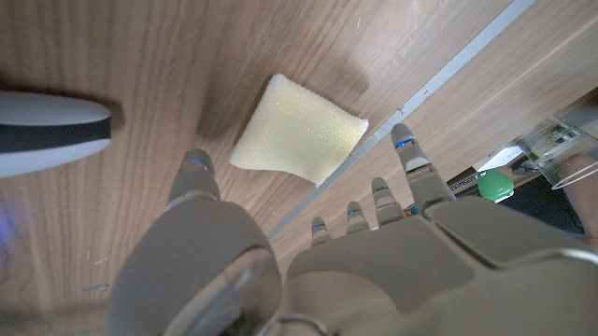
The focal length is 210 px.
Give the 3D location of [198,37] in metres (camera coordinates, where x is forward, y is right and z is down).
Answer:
(0.114, -0.056, -0.071)

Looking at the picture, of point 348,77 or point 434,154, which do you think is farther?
point 434,154

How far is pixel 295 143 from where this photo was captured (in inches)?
6.53

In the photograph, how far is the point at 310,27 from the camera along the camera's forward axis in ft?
0.414

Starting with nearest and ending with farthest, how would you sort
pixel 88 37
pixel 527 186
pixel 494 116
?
pixel 88 37 < pixel 494 116 < pixel 527 186

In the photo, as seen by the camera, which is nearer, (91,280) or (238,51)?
(238,51)

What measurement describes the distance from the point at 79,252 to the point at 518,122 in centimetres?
58.4

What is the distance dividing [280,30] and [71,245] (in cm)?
28.8

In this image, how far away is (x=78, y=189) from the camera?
0.549ft

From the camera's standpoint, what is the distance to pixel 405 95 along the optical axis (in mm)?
193

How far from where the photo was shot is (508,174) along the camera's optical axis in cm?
64.9

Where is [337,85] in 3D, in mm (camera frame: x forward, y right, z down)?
(162, 30, -67)

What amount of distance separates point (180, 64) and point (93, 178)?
119 millimetres

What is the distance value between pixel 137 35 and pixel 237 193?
0.153 m

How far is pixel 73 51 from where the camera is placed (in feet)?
0.339

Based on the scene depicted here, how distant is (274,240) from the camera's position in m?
0.367

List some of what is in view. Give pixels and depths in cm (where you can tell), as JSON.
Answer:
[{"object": "sponge", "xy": [299, 140], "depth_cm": 16.5}, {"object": "controller", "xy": [47, 131]}]

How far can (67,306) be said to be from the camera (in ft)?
1.073
